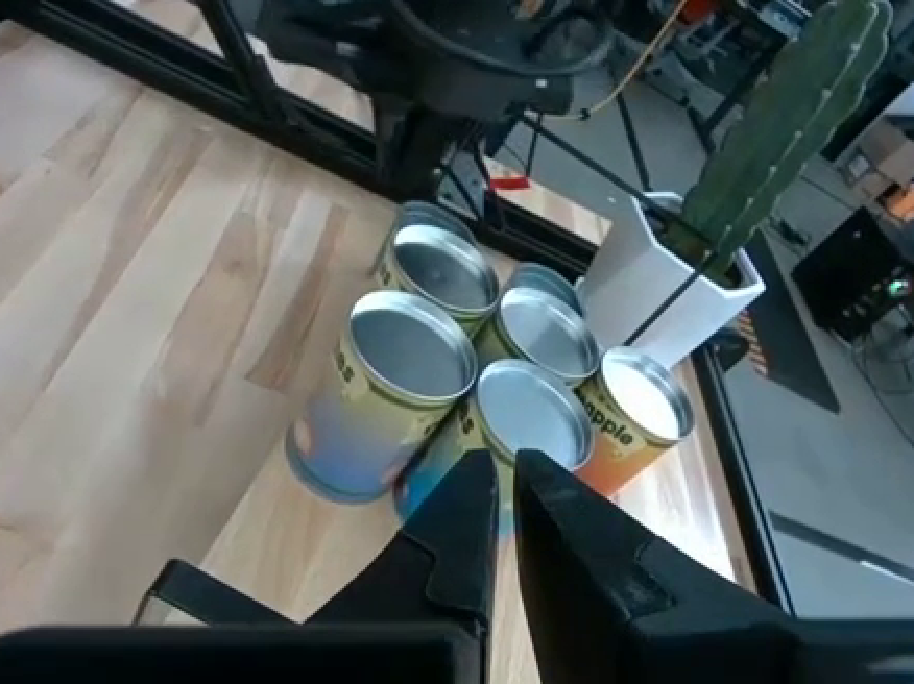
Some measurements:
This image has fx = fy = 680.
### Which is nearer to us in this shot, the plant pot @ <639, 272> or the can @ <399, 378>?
The can is in front.

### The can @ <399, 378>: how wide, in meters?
Around 0.055m across.

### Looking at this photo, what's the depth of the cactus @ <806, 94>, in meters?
Looks like 0.469m.

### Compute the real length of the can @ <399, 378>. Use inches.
Best guess, 4.5in.

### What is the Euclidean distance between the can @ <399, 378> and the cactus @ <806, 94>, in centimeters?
I'd say 37.4cm.

